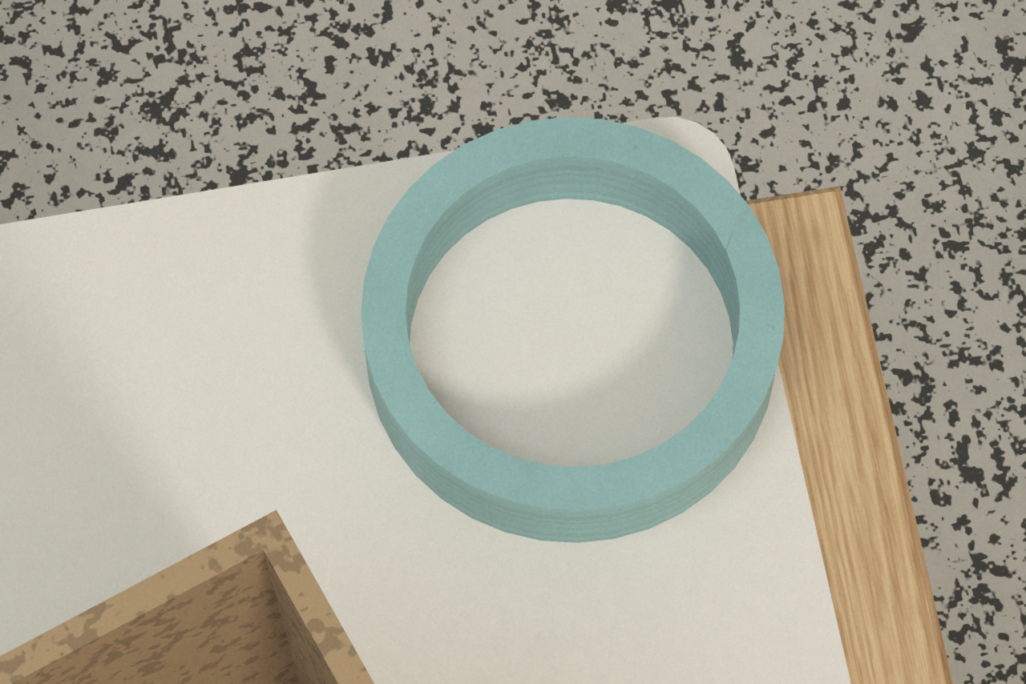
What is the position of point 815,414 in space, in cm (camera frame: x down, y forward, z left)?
(1.7, 69.8, -7.0)

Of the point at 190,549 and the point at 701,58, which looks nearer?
the point at 190,549

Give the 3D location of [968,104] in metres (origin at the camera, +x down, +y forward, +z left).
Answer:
(-0.138, 1.738, -0.264)

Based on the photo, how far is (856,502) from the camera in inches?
27.16

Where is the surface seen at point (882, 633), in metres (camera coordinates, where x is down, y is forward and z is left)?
(0.066, 0.679, -0.083)

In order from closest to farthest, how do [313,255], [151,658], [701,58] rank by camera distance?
[151,658]
[313,255]
[701,58]

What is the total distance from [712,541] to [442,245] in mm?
94

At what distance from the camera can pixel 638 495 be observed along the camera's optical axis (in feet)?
2.181

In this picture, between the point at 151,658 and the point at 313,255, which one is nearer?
the point at 151,658

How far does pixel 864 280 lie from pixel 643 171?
1019 millimetres

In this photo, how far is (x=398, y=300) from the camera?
0.682m

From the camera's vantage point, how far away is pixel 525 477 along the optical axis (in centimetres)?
66.6

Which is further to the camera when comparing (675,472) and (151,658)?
(675,472)

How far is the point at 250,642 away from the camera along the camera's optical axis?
0.550 m

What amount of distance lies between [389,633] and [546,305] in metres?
0.088

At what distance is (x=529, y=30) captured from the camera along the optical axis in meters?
1.756

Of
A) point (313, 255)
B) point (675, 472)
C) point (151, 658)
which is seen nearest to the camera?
point (151, 658)

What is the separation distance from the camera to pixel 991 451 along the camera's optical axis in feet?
5.448

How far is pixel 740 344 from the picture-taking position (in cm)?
67.8

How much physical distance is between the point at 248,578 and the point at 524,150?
204 millimetres

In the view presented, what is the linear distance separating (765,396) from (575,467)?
4.7 centimetres

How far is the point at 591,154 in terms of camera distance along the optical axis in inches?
27.36

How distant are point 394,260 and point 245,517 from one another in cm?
6.8
